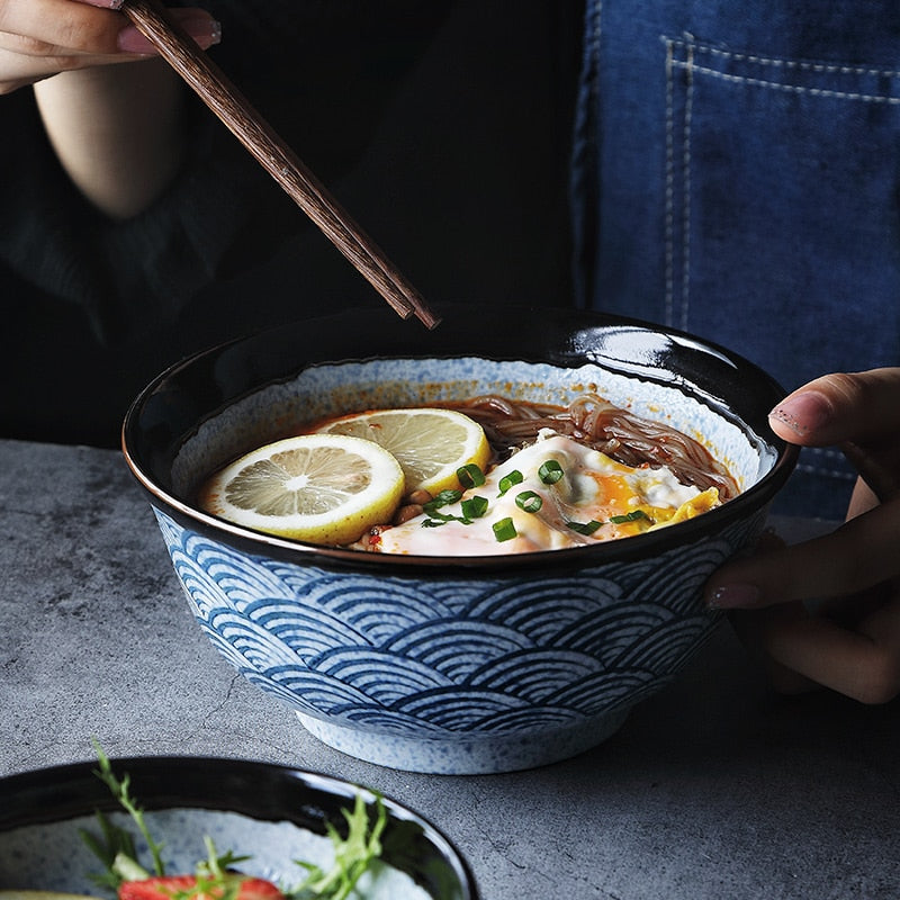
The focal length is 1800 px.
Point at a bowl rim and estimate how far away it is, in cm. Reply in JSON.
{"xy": [465, 563], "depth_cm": 46.6}
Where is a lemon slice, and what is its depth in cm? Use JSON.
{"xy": [308, 488], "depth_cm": 56.3}
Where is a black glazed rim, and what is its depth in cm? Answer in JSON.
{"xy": [449, 338], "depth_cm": 63.2}
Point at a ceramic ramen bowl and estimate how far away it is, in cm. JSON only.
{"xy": [452, 612], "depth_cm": 47.5}
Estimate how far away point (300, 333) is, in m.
0.622
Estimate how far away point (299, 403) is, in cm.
62.0
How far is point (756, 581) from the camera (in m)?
0.509
